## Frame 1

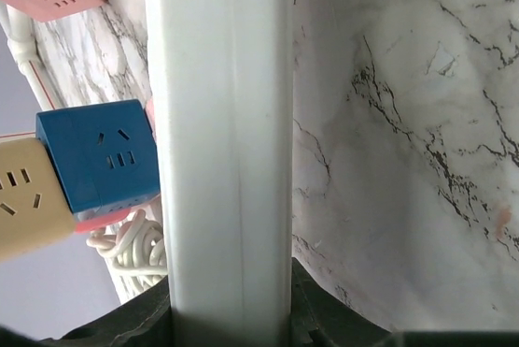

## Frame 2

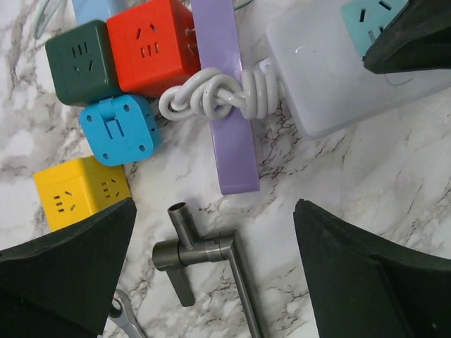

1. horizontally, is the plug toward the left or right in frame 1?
left
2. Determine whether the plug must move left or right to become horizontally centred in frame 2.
right
